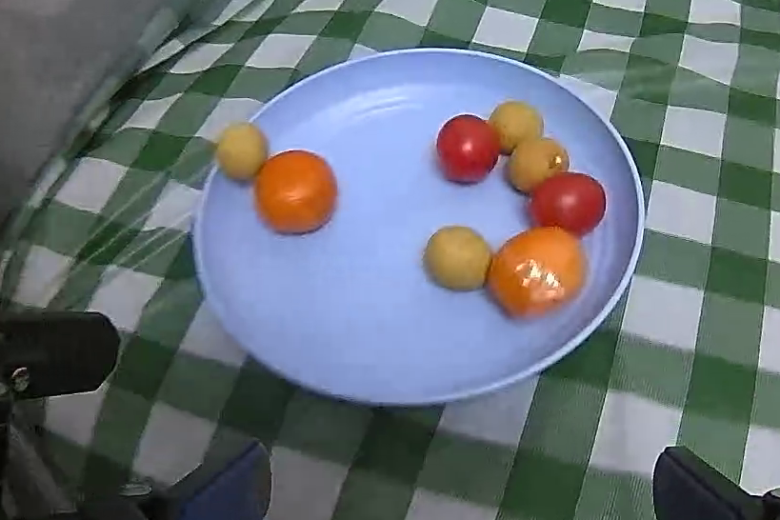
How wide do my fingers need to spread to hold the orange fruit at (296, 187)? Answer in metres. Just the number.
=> 0.038
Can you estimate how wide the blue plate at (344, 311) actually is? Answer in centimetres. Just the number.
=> 19.7
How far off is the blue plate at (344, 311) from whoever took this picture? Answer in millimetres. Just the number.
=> 302
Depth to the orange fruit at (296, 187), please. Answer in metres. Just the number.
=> 0.308
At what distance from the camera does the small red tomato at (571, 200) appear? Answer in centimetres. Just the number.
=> 30.3
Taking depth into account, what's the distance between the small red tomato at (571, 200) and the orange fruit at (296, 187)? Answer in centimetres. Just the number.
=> 12.1
